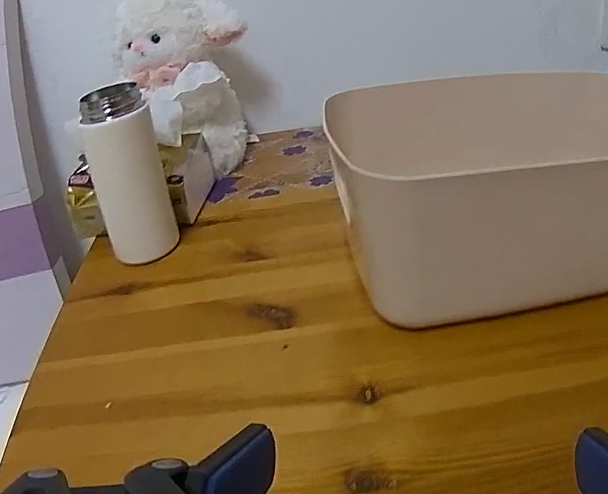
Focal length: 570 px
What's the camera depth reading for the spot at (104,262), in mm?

520

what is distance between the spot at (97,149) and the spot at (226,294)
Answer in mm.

161

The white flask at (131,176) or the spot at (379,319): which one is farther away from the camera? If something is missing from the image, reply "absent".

white flask at (131,176)

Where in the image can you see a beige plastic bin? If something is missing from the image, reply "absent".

(534,226)

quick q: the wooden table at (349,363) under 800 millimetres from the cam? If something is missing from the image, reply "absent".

yes

